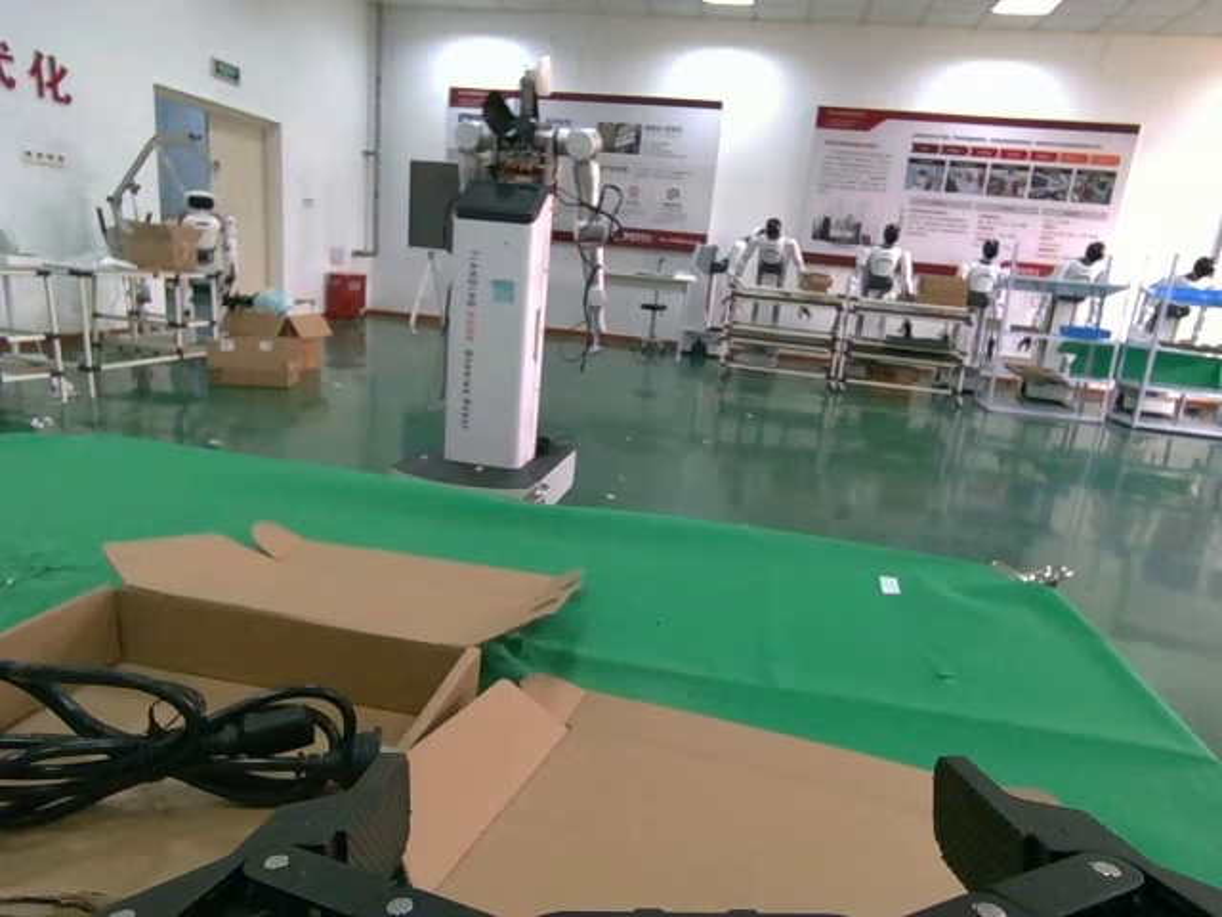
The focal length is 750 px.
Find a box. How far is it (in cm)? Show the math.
Location: (264, 348)
Edge pixels: (209, 346), (322, 352)
Apparent size = sqrt((322 - 209)**2 + (352 - 346)**2) = 113 px
Real size ~ 73.0 cm
Depth = focal length * real size / apparent size = 750 * 73.0 / 113 = 484.5 cm
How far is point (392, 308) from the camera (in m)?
7.217
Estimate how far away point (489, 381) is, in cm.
258.6
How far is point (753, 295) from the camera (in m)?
5.831
